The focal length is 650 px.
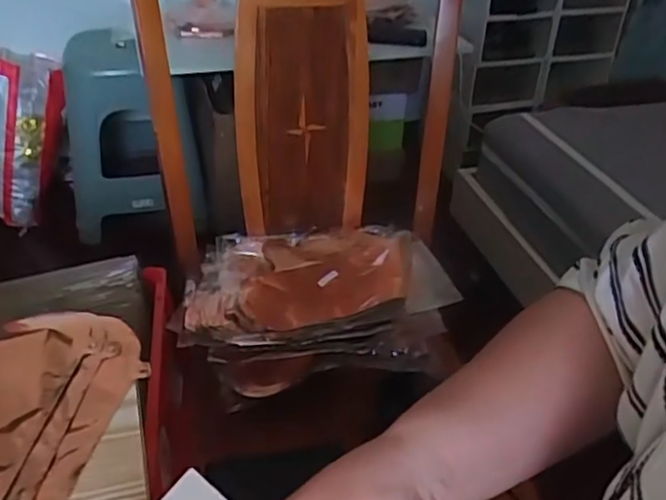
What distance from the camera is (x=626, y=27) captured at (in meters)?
2.571

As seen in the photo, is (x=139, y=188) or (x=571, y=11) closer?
(x=139, y=188)

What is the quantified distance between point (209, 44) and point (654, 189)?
144.4 centimetres

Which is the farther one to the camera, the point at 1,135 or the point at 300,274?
the point at 1,135

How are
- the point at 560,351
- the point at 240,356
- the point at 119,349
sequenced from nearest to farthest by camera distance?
the point at 560,351 → the point at 119,349 → the point at 240,356

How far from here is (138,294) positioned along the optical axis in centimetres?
80.0

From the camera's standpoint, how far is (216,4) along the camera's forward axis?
239.9 cm

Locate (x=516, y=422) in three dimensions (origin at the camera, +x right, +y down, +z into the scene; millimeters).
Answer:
(100, 94, 360)

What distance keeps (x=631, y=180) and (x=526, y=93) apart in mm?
627

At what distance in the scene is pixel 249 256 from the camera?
3.150 feet

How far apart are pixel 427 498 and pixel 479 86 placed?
2.219m

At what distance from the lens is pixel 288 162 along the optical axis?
98.9 centimetres

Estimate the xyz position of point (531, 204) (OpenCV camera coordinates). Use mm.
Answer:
(593, -136, 1971)

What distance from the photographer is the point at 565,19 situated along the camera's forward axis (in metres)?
2.389

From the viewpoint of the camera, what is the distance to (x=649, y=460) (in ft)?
0.937

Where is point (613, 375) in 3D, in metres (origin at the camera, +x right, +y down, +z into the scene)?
(0.164, 0.073, 0.386)

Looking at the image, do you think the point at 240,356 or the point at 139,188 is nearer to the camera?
the point at 240,356

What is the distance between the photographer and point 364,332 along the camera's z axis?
817 mm

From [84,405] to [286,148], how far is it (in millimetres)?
612

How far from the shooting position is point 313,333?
0.815m

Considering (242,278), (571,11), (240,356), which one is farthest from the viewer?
(571,11)

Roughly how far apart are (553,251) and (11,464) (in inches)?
74.21

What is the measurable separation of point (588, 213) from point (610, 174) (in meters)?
0.132
